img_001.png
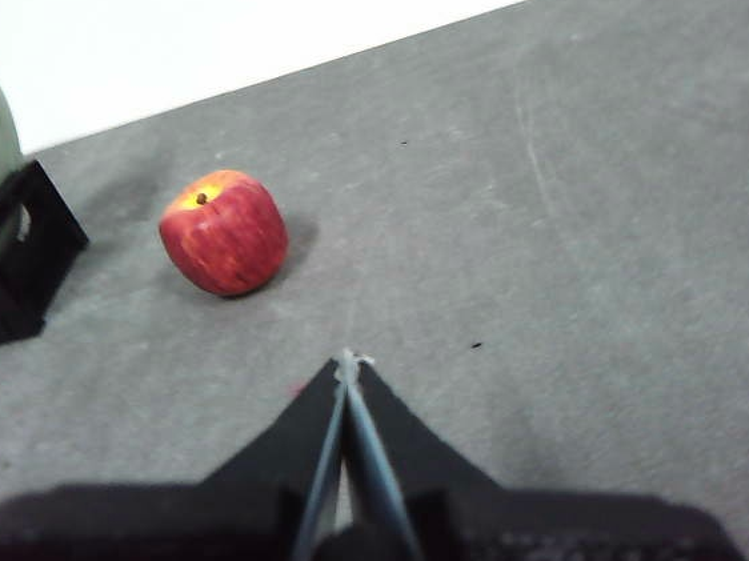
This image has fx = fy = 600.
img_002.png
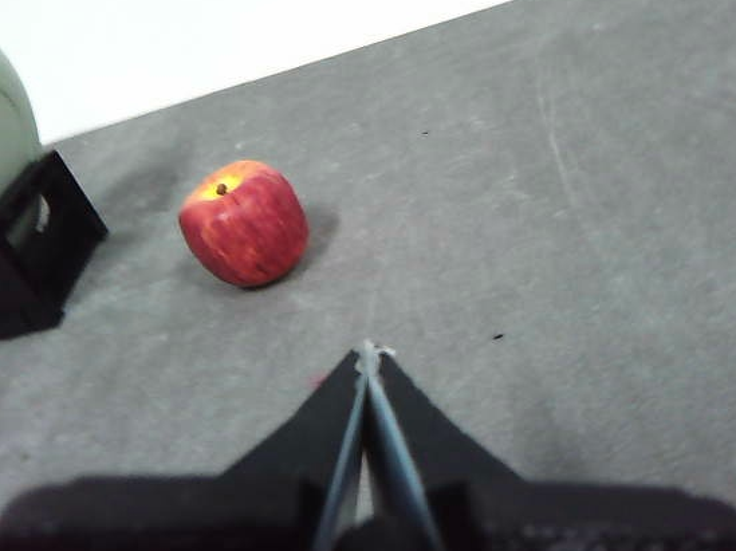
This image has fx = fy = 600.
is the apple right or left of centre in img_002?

Left

